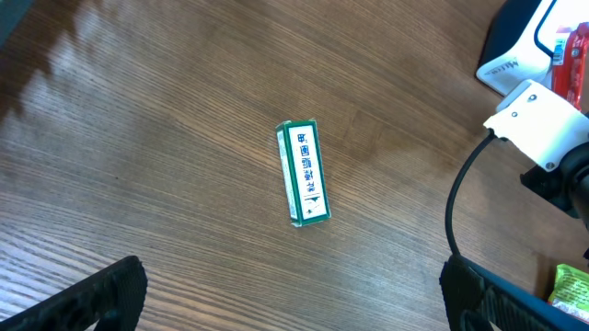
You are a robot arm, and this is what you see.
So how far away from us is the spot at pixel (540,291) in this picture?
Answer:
41.3 cm
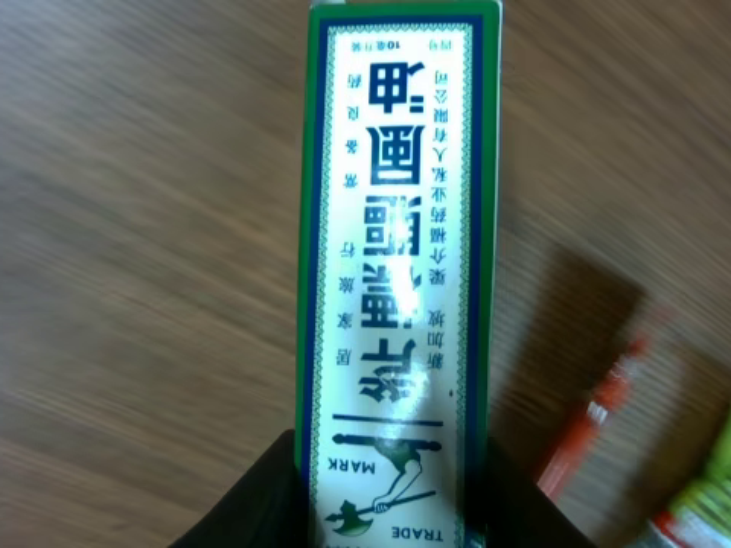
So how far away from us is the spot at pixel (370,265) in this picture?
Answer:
7.4 cm
